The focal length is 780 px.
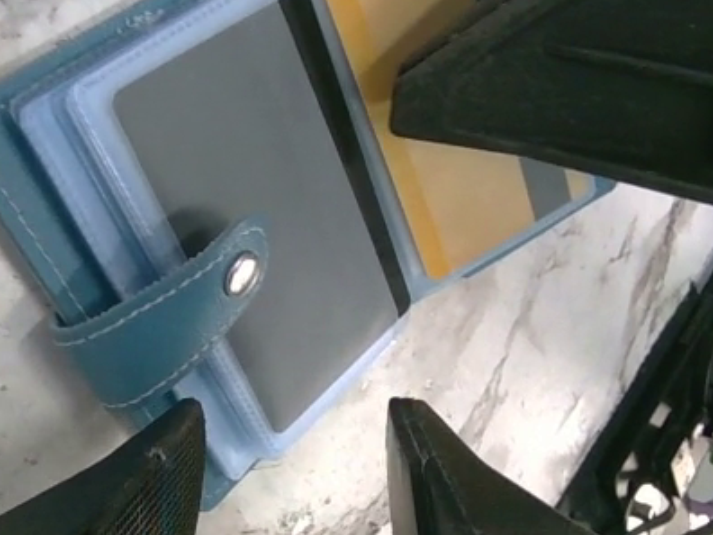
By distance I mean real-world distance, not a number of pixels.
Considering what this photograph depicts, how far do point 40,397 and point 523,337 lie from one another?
173mm

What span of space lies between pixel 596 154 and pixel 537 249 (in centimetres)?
10.5

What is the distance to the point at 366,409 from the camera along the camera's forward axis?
221 mm

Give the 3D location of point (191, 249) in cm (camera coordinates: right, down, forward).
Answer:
(-3.4, -0.4, 15.9)

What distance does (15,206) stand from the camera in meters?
0.137

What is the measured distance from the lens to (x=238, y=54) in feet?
0.523

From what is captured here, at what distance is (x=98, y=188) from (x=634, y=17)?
10.8 centimetres

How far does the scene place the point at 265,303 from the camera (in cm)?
17.4

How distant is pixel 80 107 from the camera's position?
0.138m

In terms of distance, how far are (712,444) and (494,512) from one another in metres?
0.362

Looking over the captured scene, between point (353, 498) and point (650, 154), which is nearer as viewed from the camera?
point (650, 154)

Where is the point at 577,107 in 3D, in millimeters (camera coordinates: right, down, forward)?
(46, -33, 167)

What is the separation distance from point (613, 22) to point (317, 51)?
0.200ft

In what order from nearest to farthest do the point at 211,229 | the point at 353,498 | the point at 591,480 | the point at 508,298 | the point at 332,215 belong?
the point at 211,229, the point at 332,215, the point at 353,498, the point at 508,298, the point at 591,480

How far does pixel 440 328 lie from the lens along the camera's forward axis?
240mm

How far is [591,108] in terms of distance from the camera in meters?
0.167

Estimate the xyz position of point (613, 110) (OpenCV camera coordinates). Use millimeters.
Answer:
(53, -32, 166)

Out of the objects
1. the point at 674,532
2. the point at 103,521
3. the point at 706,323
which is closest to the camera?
the point at 103,521

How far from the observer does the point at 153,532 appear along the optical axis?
0.329 feet

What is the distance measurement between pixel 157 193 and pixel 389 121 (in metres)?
0.055

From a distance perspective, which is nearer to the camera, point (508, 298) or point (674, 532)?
point (508, 298)

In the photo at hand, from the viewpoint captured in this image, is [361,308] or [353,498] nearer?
[361,308]

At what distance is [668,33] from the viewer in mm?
157
